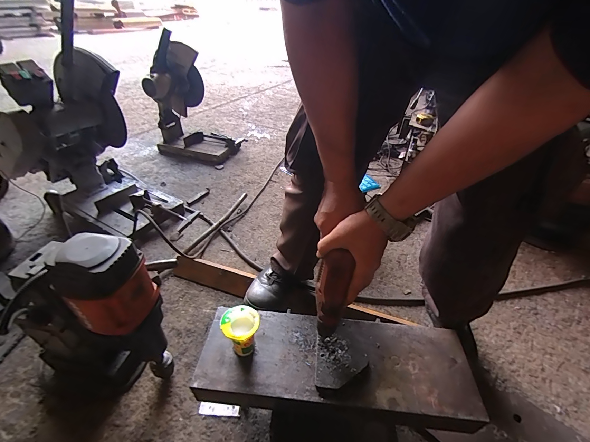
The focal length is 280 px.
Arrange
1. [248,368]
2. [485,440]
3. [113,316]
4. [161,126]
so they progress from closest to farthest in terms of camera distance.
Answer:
[113,316], [248,368], [485,440], [161,126]

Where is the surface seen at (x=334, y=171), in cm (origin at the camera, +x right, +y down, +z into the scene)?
(6.1, -7.7, 43.1)

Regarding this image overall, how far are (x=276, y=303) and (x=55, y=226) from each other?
102.9 centimetres

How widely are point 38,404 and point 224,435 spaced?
450 mm

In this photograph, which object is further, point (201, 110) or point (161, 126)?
point (201, 110)

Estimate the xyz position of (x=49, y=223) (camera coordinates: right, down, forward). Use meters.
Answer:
(-1.008, 0.012, 1.134)

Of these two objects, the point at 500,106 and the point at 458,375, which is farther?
the point at 458,375

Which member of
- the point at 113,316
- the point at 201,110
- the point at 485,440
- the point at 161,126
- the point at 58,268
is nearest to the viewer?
the point at 58,268

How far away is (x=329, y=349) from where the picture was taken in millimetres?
571

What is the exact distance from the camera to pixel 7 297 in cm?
85.0

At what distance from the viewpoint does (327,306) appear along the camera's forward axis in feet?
1.539

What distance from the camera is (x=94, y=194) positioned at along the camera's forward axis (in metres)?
1.165

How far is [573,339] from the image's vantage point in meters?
0.827

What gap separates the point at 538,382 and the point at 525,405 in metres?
0.093

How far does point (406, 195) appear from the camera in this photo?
1.190 ft

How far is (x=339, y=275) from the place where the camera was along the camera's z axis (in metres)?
0.423

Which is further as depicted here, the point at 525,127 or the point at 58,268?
the point at 58,268

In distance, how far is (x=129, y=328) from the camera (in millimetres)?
486

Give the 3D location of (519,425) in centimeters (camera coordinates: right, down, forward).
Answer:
(52.0, 47.5, 63.9)

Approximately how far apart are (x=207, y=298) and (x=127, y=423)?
0.353 metres

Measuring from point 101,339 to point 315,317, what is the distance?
46.9cm

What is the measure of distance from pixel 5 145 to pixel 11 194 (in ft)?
1.660

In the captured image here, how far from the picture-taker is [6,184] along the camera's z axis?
1224 millimetres
